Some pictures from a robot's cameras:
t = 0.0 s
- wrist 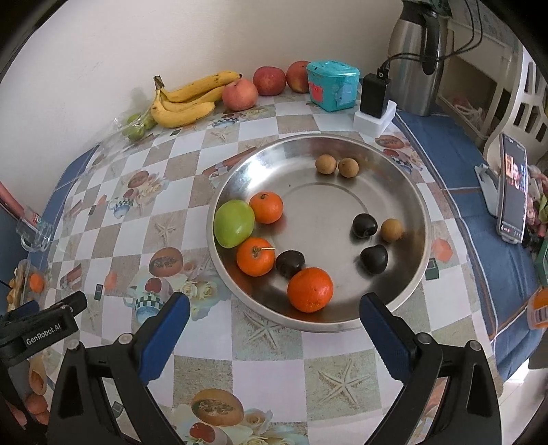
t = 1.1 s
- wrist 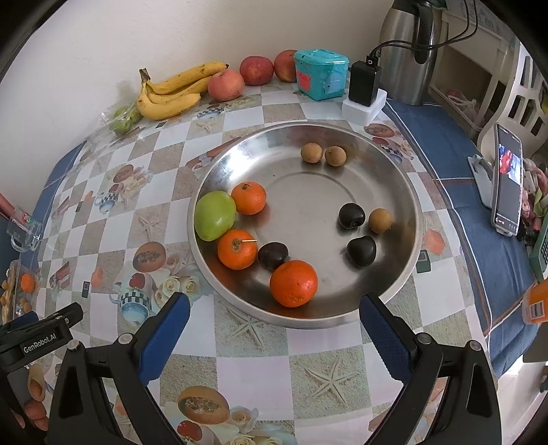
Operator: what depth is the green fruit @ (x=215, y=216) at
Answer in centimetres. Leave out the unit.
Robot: 17.8
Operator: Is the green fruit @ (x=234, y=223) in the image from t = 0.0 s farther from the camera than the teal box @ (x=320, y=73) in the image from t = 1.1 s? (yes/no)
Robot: No
